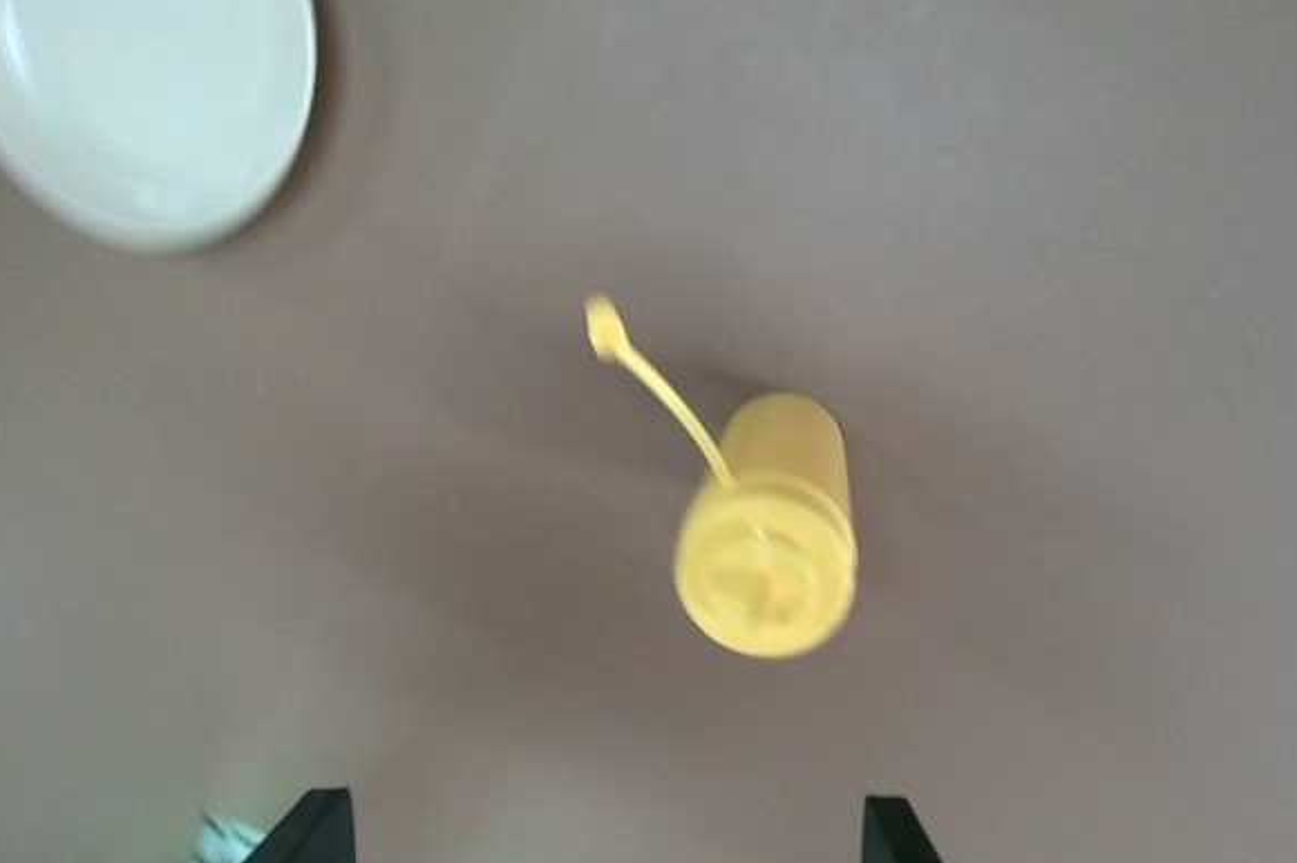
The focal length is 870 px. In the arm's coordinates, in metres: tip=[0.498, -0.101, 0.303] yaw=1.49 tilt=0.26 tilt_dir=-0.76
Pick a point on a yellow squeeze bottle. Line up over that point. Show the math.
Yellow squeeze bottle: at (770, 539)
Where the gripper would land: (707, 541)
Gap right in the picture ≈ 0.022 m
Gap up in the picture ≈ 0.003 m
Picture right, in the arm's axes = (cos(yaw), sin(yaw)) = (cos(1.49), sin(1.49)) = (0.081, 0.997)
Picture up, in the arm's axes = (-sin(yaw), cos(yaw)) = (-0.997, 0.081)
Move = gap right × picture right + gap up × picture up = 0.022 × (0.081, 0.997) + 0.003 × (-0.997, 0.081) = (-0.001, 0.022) m
New position = tip + move = (0.498, -0.101) + (-0.001, 0.022) = (0.497, -0.079) m
Length of the move = √((-0.001)² + 0.022²) = 0.022 m
Lined up already (within 0.02 m)? 0.022 ≥ 0.02, so no
